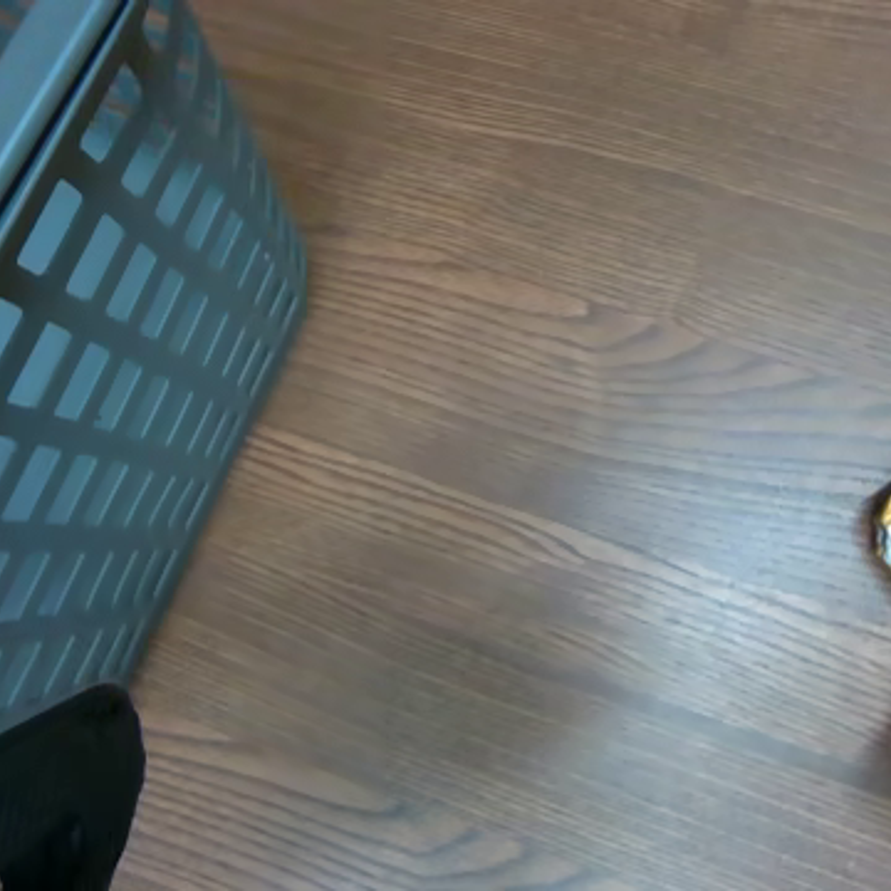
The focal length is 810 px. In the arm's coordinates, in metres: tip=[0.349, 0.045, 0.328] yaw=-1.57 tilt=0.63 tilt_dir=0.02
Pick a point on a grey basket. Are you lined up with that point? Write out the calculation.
Grey basket: pixel (1, 372)
Going straight down, the gripper lands at: (553, 623)
Gap right in the image ~ -0.152 m
Gap up in the image ~ 0.075 m
Image right, in the arm's axes = (cos(yaw), sin(yaw)) = (cos(-1.57), sin(-1.57)) = (0.001, -1.000)
Image up, in the arm's axes = (-sin(yaw), cos(yaw)) = (1.000, 0.001)
Move = gap right * image right + gap up * image up = -0.152 * (0.001, -1.000) + 0.075 * (1.000, 0.001) = (0.075, 0.152) m
Target = tip + move = (0.349, 0.045) + (0.075, 0.152) = (0.424, 0.197) m
Distance to move = sqrt(0.075**2 + 0.152**2) = 0.169 m
Lined up (within 0.02 m)? 0.169 >= 0.02, so no
